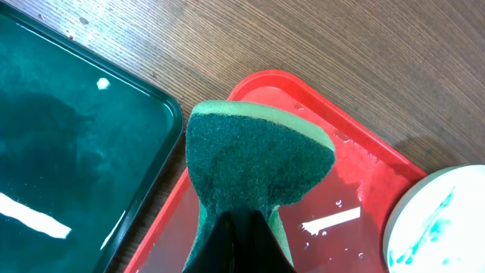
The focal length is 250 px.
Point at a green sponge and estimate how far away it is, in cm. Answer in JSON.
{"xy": [261, 155], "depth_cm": 9.1}
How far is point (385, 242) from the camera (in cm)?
29.6
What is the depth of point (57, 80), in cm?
20.3
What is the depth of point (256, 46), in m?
0.243
